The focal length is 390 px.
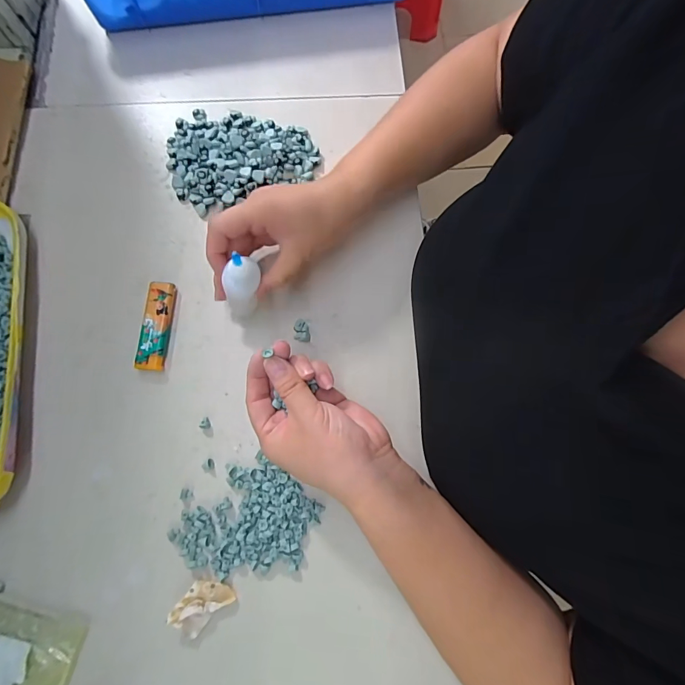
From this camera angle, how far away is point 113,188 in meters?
0.385

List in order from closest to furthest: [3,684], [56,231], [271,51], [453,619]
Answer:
[453,619]
[3,684]
[56,231]
[271,51]

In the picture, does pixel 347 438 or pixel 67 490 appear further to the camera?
pixel 67 490

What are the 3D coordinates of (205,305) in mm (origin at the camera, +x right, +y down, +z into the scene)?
(-127, -35, 357)

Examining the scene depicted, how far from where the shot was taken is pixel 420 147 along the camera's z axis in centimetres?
33.2

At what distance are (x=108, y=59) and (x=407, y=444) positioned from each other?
1.648 feet

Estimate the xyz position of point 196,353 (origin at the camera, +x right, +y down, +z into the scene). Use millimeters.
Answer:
(-131, 10, 349)

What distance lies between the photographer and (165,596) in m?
0.306

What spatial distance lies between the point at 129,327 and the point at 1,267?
117 mm

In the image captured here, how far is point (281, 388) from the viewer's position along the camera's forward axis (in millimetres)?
276

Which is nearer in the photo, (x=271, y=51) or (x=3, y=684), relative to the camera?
(x=3, y=684)

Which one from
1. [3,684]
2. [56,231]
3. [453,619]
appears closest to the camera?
[453,619]

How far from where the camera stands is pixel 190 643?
300mm

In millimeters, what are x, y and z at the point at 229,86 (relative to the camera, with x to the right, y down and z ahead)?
(-121, -273, 407)

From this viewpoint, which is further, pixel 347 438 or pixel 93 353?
pixel 93 353

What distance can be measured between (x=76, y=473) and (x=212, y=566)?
0.139m

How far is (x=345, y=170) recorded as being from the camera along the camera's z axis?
31.8 centimetres

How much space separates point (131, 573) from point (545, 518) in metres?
0.330

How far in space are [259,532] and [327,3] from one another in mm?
549

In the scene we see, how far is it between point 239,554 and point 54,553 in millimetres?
148

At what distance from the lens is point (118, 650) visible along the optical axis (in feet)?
0.979

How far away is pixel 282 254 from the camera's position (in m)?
0.309

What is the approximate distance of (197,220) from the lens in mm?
373
